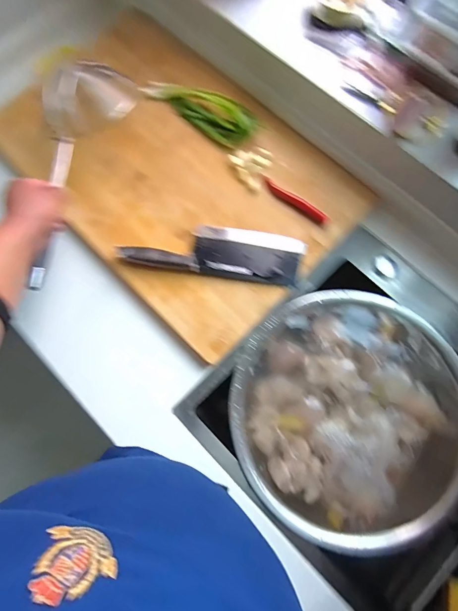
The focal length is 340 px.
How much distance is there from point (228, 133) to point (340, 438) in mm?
544

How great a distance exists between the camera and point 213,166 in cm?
60.1

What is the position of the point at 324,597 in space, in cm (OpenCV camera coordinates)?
(12.9, 39.4, 45.6)

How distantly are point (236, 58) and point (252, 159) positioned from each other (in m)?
0.28

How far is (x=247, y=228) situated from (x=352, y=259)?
0.19 metres

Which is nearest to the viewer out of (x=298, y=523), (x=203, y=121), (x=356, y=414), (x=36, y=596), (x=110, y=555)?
(x=36, y=596)

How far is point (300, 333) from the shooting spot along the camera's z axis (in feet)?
1.83

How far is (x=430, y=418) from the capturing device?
515 millimetres

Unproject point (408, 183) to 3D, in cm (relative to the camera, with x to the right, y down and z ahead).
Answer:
(30.6, -20.8, 57.8)

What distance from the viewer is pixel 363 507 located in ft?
1.63

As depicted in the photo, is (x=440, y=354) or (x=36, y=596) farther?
(x=440, y=354)

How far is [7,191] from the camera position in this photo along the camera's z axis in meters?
0.46

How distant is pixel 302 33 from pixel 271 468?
27.47 inches

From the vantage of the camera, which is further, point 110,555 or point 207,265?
point 207,265

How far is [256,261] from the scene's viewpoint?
56.0cm

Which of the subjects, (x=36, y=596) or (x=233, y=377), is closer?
(x=36, y=596)

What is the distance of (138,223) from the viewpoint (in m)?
0.59

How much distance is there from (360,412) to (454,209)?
36.2cm

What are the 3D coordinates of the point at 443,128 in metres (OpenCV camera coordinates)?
(0.309, -0.254, 0.487)

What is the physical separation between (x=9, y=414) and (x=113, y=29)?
0.74 meters

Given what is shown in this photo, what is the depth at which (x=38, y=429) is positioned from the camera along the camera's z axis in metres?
0.63

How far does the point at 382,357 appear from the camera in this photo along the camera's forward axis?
1.804 ft

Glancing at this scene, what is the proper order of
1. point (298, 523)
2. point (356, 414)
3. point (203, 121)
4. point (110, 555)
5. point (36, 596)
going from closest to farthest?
1. point (36, 596)
2. point (110, 555)
3. point (298, 523)
4. point (356, 414)
5. point (203, 121)
